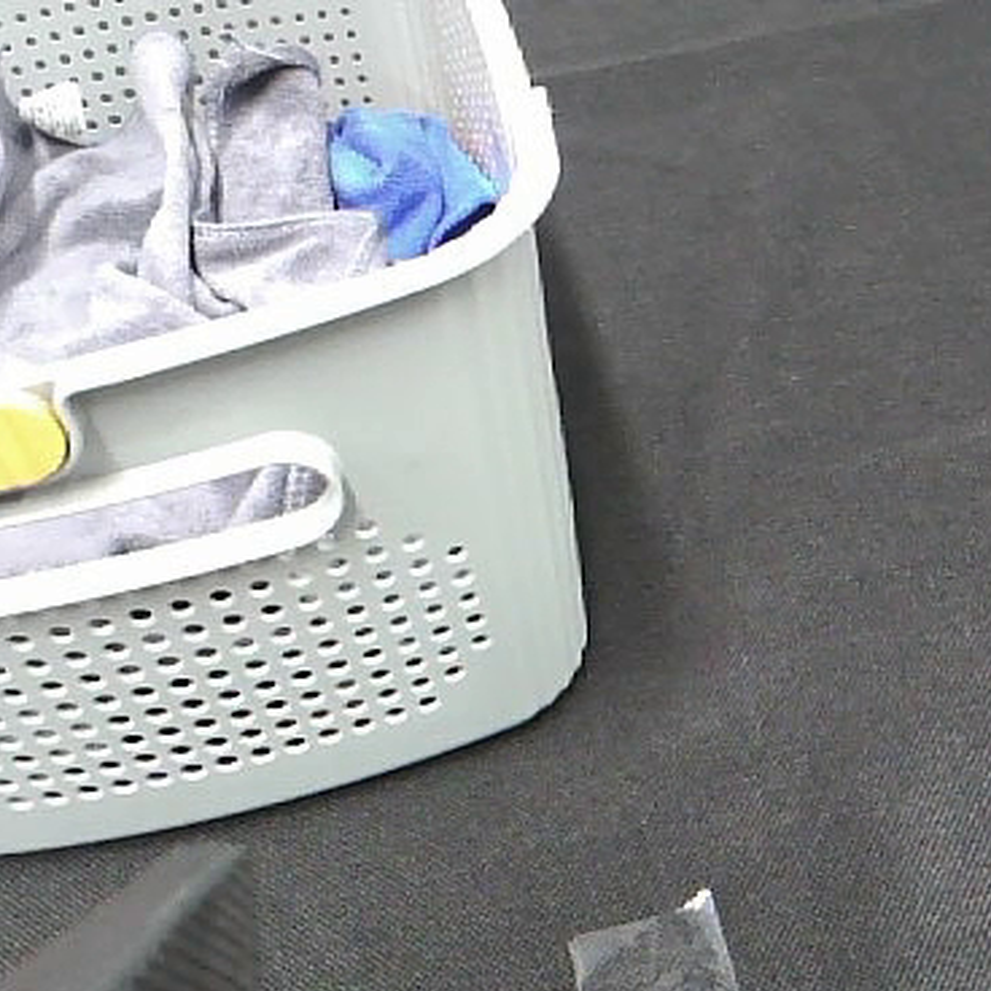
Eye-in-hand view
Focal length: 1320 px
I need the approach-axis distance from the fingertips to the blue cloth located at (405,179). 418 millimetres
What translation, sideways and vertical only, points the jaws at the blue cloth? Left by 80 millimetres, then up by 38 millimetres
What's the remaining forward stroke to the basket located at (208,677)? 230 millimetres
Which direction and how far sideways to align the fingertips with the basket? Left by 113 millimetres
